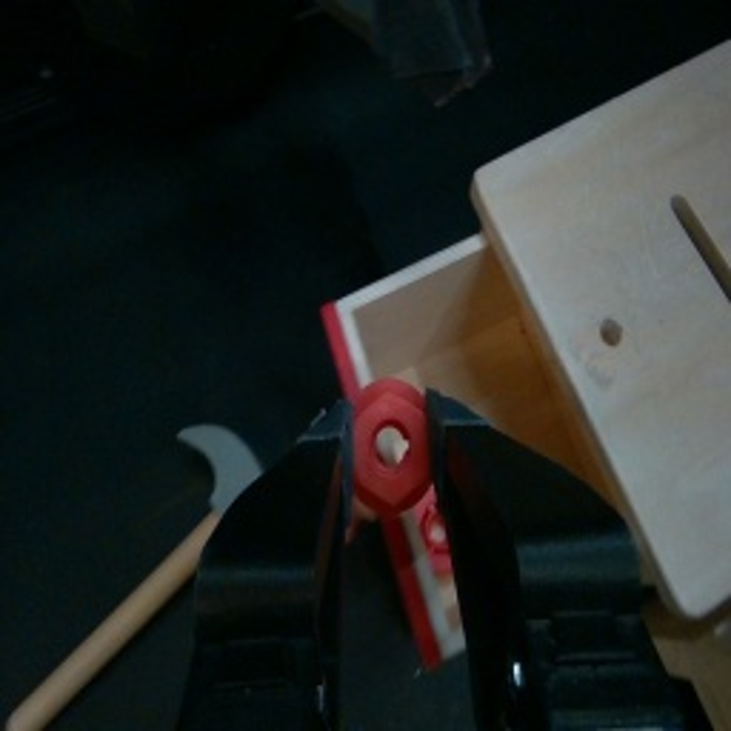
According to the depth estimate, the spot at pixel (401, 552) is 6.6 inches from the camera.
